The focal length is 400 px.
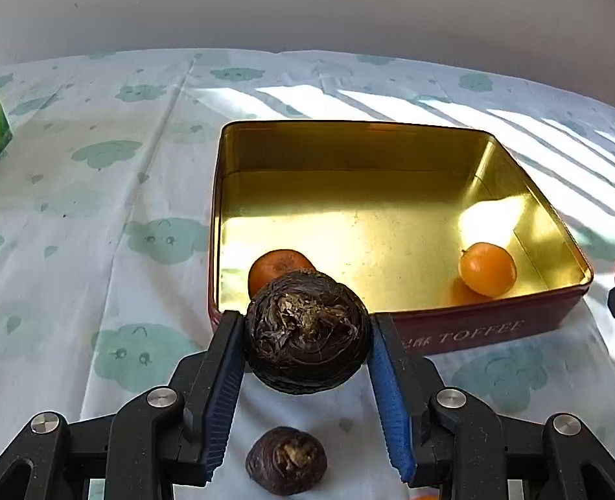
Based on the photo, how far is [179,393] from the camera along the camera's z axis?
80 millimetres

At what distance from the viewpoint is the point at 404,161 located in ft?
1.107

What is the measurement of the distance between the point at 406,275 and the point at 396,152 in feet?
0.391

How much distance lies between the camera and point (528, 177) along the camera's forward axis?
275mm

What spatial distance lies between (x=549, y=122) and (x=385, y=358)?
53.9 centimetres

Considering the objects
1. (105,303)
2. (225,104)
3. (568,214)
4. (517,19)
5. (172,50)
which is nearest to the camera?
(105,303)

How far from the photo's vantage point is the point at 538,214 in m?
0.268

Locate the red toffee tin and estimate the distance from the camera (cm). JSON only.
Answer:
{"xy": [497, 331], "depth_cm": 21.8}

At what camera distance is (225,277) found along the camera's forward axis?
0.820 ft

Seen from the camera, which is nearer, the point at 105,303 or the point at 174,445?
the point at 174,445

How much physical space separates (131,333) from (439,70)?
1.750ft

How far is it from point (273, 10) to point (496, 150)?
1.547 ft

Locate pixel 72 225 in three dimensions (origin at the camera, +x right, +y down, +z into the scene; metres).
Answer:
(-0.179, -0.016, 0.267)

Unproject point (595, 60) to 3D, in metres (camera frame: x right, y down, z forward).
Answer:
(0.638, -0.400, 0.634)

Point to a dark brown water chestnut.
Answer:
(306,331)

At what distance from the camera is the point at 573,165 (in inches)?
15.74

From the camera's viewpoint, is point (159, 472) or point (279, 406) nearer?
point (159, 472)

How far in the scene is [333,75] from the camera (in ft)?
1.570

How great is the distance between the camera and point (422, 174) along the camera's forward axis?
346 millimetres
